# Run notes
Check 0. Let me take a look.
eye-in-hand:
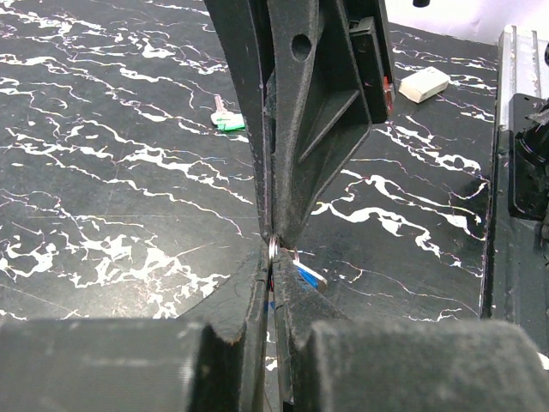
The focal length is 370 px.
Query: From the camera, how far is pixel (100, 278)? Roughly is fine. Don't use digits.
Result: Two hundred seventy-three millimetres
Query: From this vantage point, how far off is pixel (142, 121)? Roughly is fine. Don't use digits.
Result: Three hundred eighty-six millimetres
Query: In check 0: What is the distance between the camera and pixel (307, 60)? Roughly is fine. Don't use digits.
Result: One hundred thirty-eight millimetres
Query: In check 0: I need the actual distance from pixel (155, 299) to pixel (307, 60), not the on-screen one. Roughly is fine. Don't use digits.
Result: Two hundred one millimetres
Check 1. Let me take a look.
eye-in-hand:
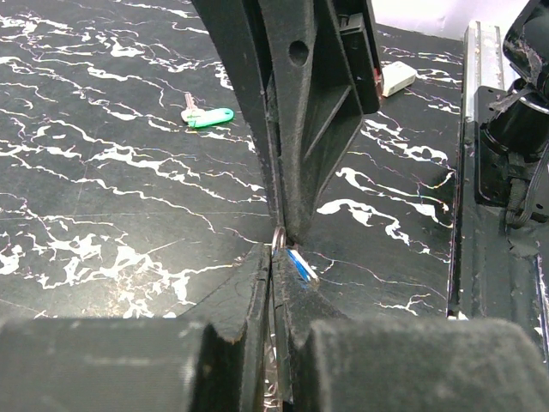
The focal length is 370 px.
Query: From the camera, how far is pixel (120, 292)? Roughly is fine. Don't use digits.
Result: Two hundred sixty-four millimetres
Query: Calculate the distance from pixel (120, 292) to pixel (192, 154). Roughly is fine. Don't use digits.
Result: One hundred forty-nine millimetres
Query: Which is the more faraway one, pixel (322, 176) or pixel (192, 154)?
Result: Pixel (192, 154)
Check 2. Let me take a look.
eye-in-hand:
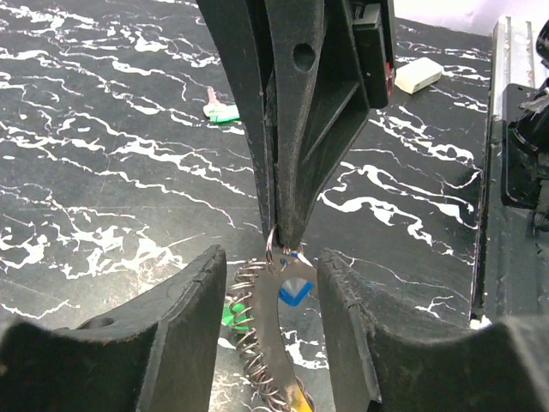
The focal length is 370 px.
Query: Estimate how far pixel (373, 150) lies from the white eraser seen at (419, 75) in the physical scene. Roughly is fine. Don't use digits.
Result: One hundred thirty-seven millimetres
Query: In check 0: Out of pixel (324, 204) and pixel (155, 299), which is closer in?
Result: Pixel (155, 299)
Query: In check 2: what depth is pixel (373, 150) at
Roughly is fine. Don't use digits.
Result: Three hundred sixty-eight millimetres
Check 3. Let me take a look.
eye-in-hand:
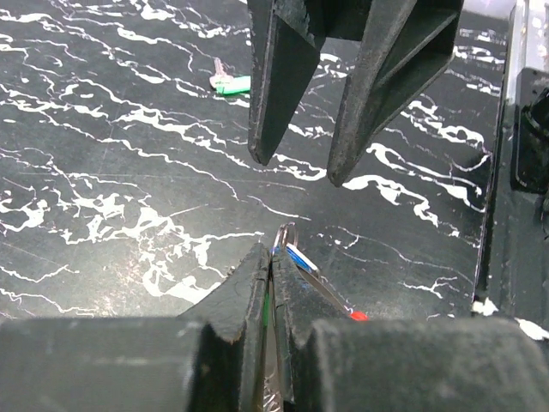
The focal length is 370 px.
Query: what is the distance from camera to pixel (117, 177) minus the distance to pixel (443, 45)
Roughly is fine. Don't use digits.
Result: One hundred forty-seven millimetres
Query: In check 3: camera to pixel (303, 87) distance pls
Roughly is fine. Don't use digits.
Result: One hundred seventy-one millimetres
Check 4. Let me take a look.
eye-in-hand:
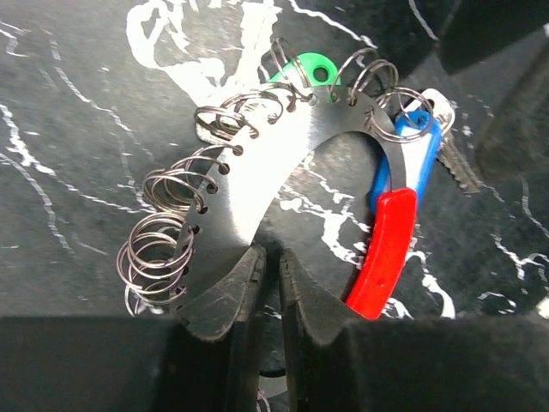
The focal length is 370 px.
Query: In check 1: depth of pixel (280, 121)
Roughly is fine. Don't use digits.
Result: One hundred fifty-one millimetres
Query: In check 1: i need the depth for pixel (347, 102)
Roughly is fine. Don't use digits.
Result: One hundred eighty-two millimetres
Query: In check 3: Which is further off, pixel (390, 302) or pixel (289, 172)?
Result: Pixel (289, 172)
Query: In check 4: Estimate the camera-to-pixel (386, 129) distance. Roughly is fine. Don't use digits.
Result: One hundred forty-five millimetres
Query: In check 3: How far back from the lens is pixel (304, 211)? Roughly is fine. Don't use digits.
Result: Two hundred ninety-five millimetres
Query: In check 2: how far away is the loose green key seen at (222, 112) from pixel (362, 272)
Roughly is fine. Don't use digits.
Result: Two hundred nineteen millimetres
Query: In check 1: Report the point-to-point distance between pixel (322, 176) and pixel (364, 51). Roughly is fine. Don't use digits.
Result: Fifty-nine millimetres
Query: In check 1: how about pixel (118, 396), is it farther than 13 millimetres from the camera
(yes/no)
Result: Yes
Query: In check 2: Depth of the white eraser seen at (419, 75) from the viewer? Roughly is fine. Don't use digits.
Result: Four hundred thirty-two millimetres
